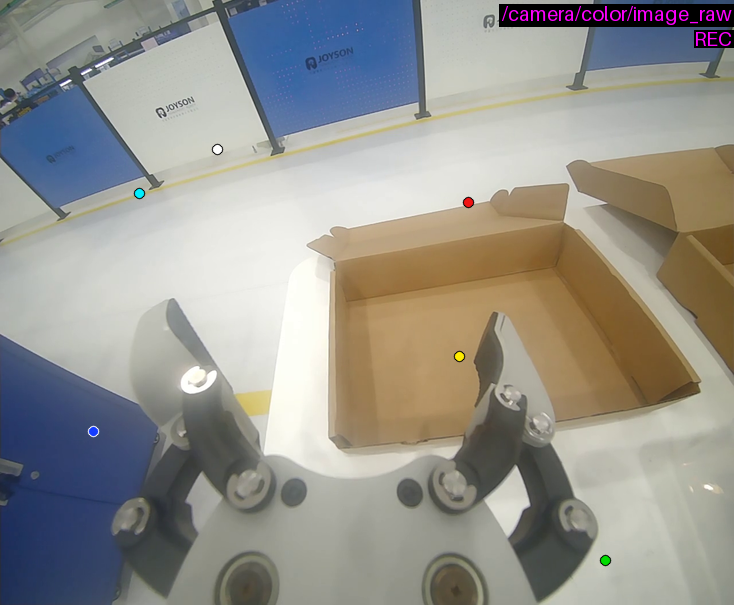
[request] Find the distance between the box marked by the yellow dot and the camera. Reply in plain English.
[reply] The distance from the camera to the box marked by the yellow dot is 1.1 ft.
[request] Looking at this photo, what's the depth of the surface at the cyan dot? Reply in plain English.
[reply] The estimated depth of the surface at the cyan dot from the camera is 10.1 ft.
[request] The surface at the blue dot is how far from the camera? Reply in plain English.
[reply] The surface at the blue dot lies at roughly 2.7 ft from the camera.
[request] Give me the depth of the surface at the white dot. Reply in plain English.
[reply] The camera sees the surface at the white dot at a depth of 9.6 ft.
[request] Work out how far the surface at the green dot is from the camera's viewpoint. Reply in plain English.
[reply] The surface at the green dot is at a depth of 0.6 ft.
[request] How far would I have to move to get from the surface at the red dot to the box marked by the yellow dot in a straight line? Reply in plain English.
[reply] Measured in 3D, the distance from the surface at the red dot to the box marked by the yellow dot is 5.3 ft.
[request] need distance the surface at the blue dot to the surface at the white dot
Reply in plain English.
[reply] The straight-line distance between the surface at the blue dot and the surface at the white dot is 10.0 ft.
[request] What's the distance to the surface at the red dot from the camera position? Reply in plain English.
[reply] The camera sees the surface at the red dot at a depth of 5.5 ft.
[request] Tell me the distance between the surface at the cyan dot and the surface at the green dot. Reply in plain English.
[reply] The direct distance between the surface at the cyan dot and the surface at the green dot works out to 13.9 ft.
